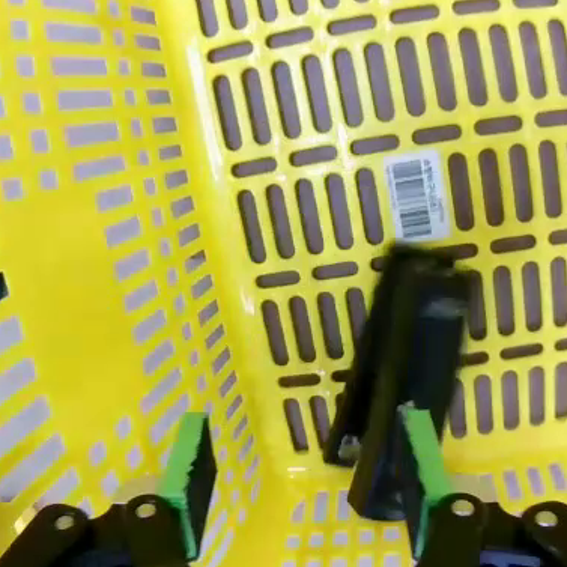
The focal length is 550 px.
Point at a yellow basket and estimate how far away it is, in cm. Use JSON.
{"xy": [140, 118], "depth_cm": 20.3}
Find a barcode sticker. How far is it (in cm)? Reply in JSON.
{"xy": [414, 175], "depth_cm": 23.1}
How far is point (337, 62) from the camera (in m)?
0.226
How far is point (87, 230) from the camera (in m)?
0.167
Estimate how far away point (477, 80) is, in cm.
21.8
